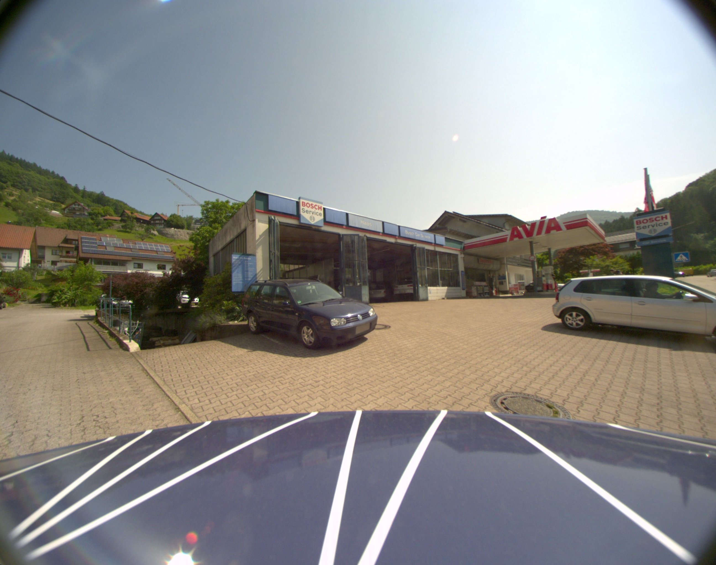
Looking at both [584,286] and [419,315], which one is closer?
[584,286]

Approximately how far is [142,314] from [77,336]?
7412 millimetres

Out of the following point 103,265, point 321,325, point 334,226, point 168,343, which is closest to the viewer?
point 321,325

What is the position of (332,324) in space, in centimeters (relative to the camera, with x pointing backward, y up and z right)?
(-509, -79, -55)

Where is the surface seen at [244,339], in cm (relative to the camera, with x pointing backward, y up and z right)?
(-725, -157, -331)

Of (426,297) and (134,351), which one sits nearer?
(134,351)

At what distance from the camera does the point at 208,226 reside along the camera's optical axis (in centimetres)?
4119

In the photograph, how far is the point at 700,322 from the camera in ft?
16.7

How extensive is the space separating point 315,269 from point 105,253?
191 feet

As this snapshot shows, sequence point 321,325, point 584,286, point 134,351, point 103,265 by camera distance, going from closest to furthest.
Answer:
1. point 321,325
2. point 134,351
3. point 584,286
4. point 103,265

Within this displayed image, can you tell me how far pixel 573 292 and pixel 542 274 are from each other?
47.2 ft

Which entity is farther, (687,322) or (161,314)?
(161,314)

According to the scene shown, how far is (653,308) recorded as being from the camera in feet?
18.3

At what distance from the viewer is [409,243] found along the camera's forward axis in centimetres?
1653

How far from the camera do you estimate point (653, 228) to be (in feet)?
41.4

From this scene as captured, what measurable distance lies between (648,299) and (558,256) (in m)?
47.1

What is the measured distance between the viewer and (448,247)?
19461 mm

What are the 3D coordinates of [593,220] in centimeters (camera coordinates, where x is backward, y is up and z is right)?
(-1627, 423, 1513)

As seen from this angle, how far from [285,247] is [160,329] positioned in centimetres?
902

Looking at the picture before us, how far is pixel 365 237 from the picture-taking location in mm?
13919

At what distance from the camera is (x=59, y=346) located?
23.8 feet

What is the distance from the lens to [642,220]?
1291cm

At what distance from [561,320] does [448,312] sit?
14.6 feet
